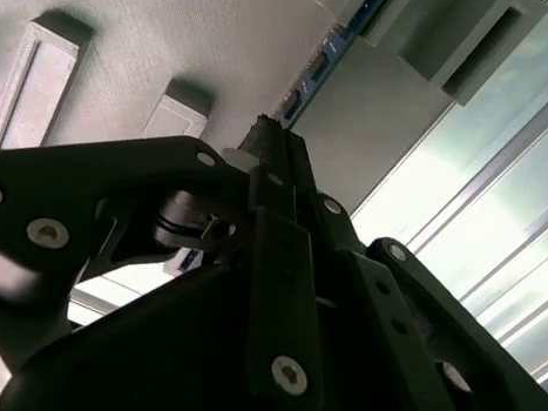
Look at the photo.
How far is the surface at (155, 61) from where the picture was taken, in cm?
approx. 15.6 centimeters
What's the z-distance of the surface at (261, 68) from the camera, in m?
approx. 0.160 meters
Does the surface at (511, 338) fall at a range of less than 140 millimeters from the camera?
no
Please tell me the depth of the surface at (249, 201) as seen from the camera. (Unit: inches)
approx. 4.3 inches
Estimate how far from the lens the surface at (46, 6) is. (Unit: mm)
approx. 143 millimeters
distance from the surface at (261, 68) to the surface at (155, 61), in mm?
approx. 37 millimeters
